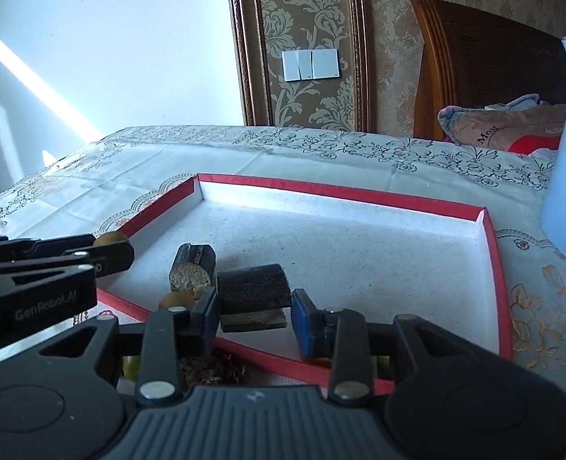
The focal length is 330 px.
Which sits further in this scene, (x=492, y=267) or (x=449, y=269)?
(x=449, y=269)

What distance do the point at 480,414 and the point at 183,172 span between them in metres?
0.480

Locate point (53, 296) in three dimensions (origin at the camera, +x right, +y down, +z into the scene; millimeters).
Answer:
(-89, 27, 105)

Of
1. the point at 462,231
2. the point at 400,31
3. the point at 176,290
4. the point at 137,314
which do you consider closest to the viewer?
the point at 137,314

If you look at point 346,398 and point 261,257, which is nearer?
point 346,398

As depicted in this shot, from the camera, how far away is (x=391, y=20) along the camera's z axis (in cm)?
92.2

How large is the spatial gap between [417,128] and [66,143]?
1.197 metres

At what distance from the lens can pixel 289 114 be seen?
935mm

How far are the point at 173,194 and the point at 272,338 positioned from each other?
0.205m

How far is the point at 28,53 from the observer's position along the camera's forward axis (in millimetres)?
647

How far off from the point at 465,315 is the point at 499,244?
109mm

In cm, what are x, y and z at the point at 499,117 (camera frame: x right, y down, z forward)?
(73.4, -35.9, 88.8)

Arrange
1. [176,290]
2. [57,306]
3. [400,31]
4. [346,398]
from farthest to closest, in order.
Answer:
[400,31] → [176,290] → [57,306] → [346,398]

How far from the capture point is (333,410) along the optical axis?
5.3cm

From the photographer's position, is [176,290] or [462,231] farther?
[462,231]

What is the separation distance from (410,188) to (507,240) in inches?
5.46

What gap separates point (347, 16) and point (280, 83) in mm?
308

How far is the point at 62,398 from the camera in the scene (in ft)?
0.151

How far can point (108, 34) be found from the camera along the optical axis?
28.00 inches

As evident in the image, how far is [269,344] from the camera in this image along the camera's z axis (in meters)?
0.207

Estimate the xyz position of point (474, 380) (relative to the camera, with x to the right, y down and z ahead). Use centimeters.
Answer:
(4.1, 3.2, 5.7)

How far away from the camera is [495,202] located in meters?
0.340

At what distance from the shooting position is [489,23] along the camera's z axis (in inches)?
37.99
